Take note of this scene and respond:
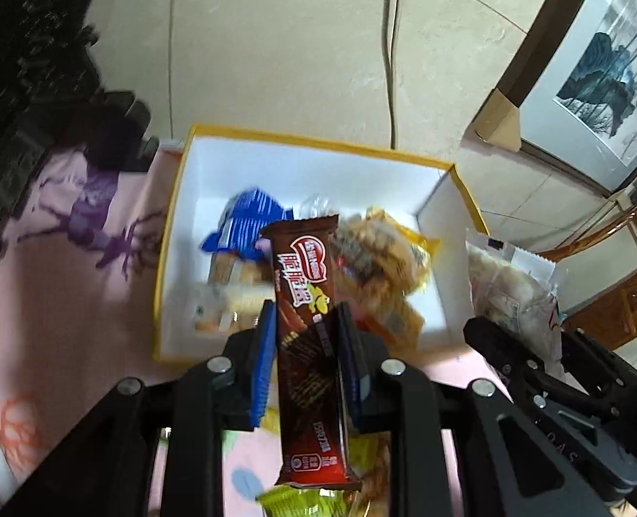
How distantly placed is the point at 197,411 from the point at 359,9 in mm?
395

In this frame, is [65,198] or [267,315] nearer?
[267,315]

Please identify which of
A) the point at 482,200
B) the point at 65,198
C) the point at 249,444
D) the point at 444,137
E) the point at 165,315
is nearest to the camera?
the point at 165,315

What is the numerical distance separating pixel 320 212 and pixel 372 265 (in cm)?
10.3

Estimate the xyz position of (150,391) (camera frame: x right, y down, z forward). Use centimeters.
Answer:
(-4.7, 3.9, 7.0)

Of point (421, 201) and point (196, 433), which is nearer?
point (196, 433)

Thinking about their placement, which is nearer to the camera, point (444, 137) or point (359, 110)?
point (359, 110)

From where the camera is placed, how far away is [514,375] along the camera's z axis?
0.115m

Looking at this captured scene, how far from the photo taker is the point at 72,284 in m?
0.255

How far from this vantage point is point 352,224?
347 mm

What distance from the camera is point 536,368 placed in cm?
11.0

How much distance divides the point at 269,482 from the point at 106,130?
434 mm

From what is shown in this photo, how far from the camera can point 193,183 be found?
1.012ft

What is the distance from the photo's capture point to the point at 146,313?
272 millimetres

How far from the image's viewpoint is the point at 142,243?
30.8 cm

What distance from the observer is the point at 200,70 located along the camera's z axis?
316 millimetres

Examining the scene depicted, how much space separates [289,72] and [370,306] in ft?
1.006

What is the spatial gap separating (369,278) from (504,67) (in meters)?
0.384

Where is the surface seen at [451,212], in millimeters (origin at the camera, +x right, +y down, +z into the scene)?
(173, -57, 362)

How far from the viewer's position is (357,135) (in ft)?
1.461

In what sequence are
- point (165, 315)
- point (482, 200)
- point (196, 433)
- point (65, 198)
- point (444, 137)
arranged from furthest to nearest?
point (482, 200)
point (444, 137)
point (65, 198)
point (165, 315)
point (196, 433)

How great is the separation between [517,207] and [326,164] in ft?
1.966

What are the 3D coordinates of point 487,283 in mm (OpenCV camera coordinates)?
(91, 15, 145)
